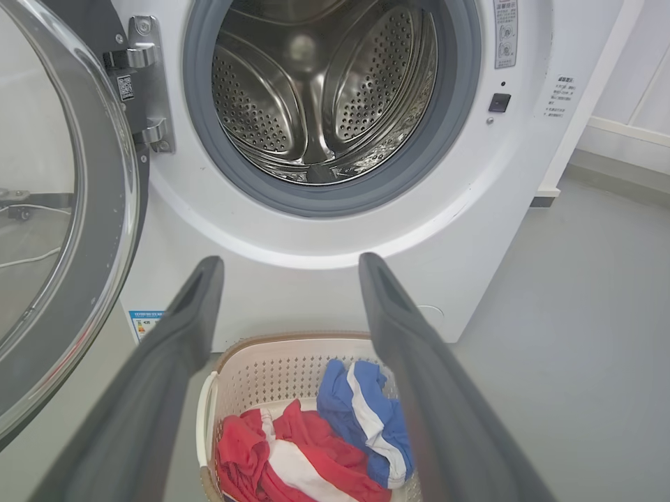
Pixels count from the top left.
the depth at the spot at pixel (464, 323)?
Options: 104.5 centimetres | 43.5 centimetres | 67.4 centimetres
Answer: 67.4 centimetres
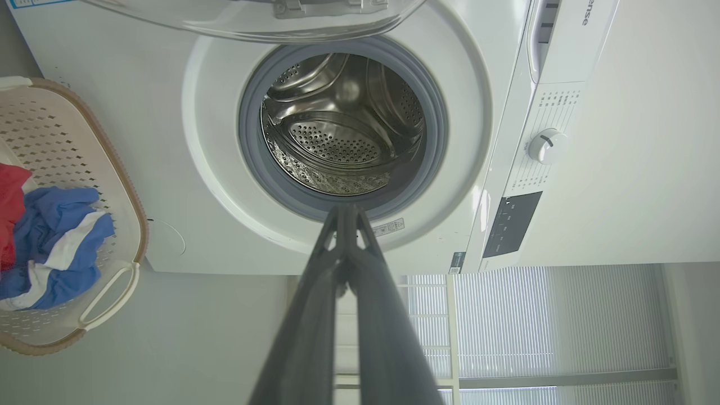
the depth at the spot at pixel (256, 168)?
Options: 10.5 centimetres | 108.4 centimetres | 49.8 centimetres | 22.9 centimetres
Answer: 49.8 centimetres
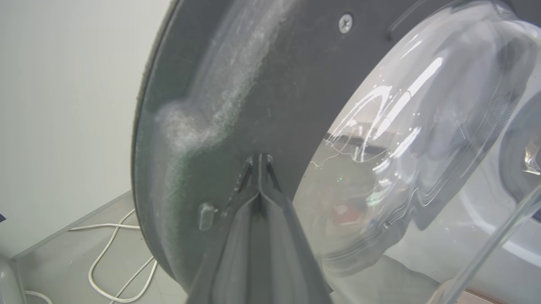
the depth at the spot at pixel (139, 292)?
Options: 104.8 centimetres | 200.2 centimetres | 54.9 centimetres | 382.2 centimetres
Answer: 54.9 centimetres
